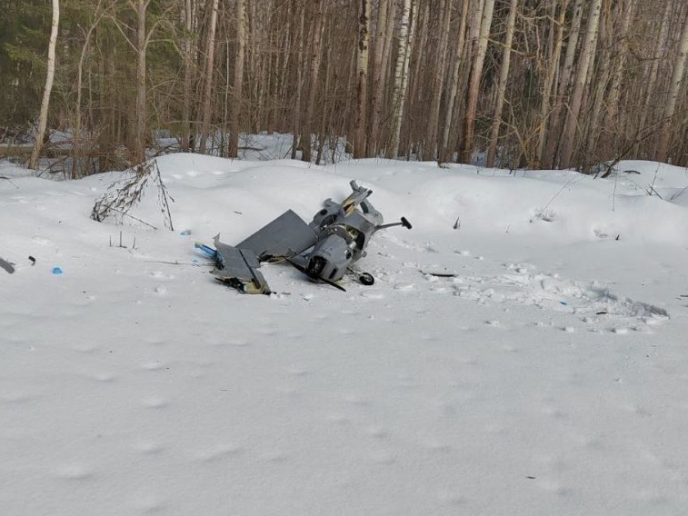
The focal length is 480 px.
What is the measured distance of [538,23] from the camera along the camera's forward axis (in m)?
14.8

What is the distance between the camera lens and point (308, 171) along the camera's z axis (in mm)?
6298

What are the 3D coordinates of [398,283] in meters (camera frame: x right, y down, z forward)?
(0.46, 0.22, 4.11)

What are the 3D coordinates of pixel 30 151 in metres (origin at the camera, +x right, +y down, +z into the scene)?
(-6.53, -2.22, 10.11)

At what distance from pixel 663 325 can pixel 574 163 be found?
9.16m

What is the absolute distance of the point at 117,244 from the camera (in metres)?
4.12

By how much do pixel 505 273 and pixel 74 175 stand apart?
277 inches

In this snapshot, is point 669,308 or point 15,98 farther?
point 15,98

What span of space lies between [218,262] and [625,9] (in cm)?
1116

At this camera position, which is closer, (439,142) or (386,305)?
(386,305)

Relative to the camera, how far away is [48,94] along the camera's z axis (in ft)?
28.3

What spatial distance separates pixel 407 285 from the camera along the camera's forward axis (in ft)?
13.2

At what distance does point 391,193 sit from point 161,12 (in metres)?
7.93

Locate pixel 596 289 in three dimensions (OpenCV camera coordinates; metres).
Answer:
(2.13, 0.26, 4.08)

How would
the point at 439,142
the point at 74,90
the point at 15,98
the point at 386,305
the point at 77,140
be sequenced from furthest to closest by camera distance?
the point at 439,142, the point at 15,98, the point at 74,90, the point at 77,140, the point at 386,305

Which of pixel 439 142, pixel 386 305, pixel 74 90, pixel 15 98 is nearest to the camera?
pixel 386 305

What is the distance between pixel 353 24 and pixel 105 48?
7.35m

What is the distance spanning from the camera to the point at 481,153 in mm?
17312

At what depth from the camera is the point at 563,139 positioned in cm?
976

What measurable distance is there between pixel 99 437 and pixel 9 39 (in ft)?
43.5

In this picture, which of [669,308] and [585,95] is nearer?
[669,308]

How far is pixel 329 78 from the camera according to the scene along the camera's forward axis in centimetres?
1302

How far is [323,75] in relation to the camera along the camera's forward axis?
16.2m
